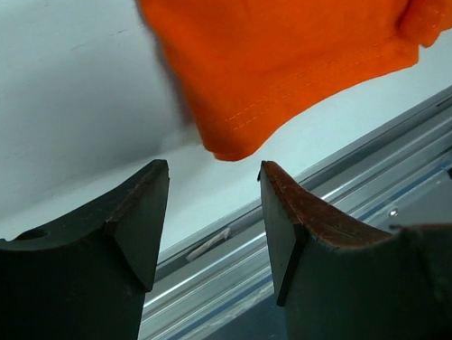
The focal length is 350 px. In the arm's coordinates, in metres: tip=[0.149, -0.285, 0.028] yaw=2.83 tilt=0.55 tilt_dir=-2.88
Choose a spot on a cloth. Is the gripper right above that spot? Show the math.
Cloth: at (277, 7)
Going straight down, the gripper lands at: (194, 141)
Offset right in the image: about 0.036 m
Offset up in the image: about 0.058 m
Image right, in the arm's axes = (cos(yaw), sin(yaw)) = (cos(2.83), sin(2.83)) = (-0.952, 0.307)
Image up, in the arm's axes = (-sin(yaw), cos(yaw)) = (-0.307, -0.952)
Move = offset right * image right + offset up * image up = 0.036 * (-0.952, 0.307) + 0.058 * (-0.307, -0.952) = (-0.052, -0.044) m
Goal = tip + move = (0.149, -0.285) + (-0.052, -0.044) = (0.097, -0.329) m
Distance to move = sqrt((-0.052)^2 + (-0.044)^2) = 0.068 m
Lined up (within 0.02 m)? 0.068 >= 0.02, so no
